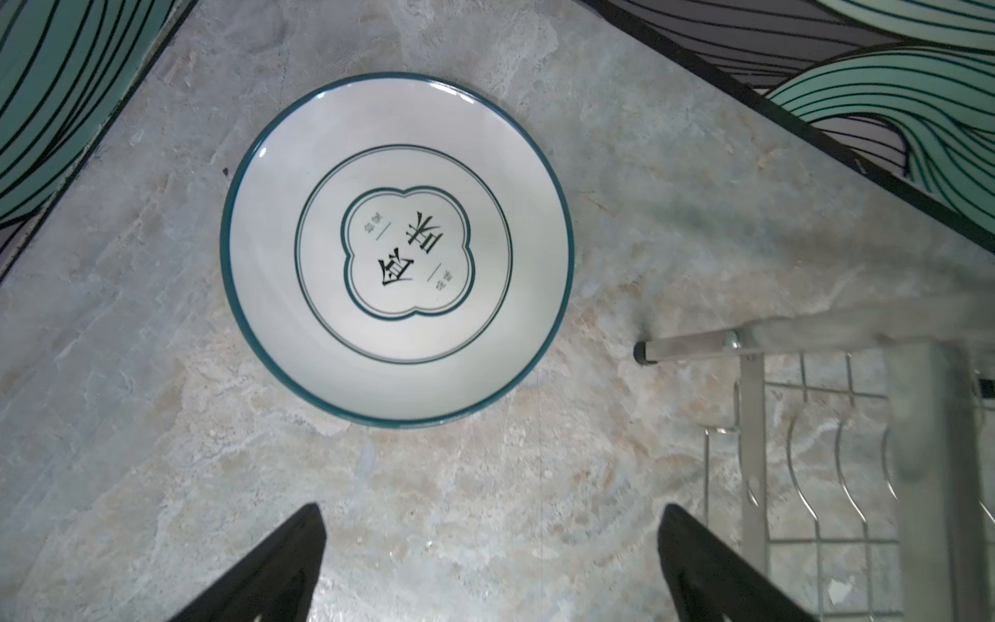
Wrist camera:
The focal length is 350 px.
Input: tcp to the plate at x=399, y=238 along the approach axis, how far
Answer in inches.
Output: 6.4 in
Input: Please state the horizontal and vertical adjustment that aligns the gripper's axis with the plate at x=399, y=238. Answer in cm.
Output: left 5.6 cm, then up 3.1 cm
